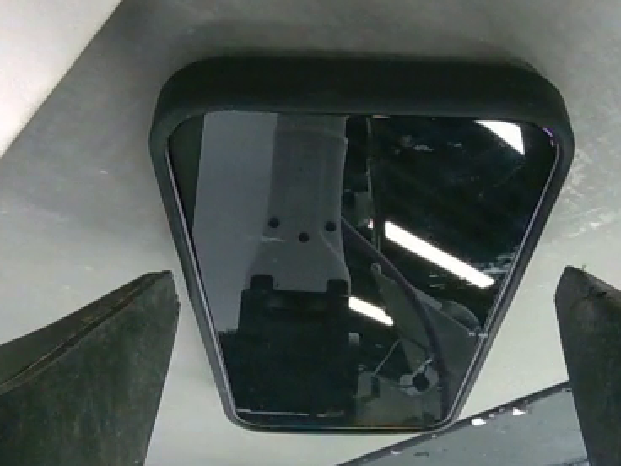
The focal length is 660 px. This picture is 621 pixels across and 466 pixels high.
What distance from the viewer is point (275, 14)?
104 mm

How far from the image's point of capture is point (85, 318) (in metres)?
0.12

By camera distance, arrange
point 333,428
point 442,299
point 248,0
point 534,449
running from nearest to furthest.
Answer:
point 248,0
point 442,299
point 333,428
point 534,449

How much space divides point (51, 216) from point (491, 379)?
0.484 feet

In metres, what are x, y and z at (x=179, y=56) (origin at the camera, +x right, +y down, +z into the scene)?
(-0.022, -0.030, 0.112)

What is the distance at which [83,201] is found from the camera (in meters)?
0.14

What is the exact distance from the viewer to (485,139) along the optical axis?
0.11 metres

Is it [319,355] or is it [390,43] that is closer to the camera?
[390,43]

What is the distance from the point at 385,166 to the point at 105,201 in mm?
63

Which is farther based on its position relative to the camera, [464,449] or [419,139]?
[464,449]

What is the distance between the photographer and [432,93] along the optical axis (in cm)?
10.9

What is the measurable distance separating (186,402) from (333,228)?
12.8cm

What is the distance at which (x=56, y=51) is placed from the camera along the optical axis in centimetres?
10.7

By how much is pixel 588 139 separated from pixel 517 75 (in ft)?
0.09

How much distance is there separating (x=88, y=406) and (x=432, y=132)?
0.07 m

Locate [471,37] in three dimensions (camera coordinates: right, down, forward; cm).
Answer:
(2.7, -3.3, 10.7)

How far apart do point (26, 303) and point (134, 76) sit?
0.300ft

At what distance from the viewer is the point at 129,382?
0.13 m

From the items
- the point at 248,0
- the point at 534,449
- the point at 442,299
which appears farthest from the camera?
the point at 534,449

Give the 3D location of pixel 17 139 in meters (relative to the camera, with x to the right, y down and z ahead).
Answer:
(-0.056, -0.018, 0.129)

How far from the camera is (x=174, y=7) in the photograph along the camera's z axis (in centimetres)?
10.4

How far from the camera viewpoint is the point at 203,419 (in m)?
0.25

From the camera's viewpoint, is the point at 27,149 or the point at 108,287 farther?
the point at 108,287
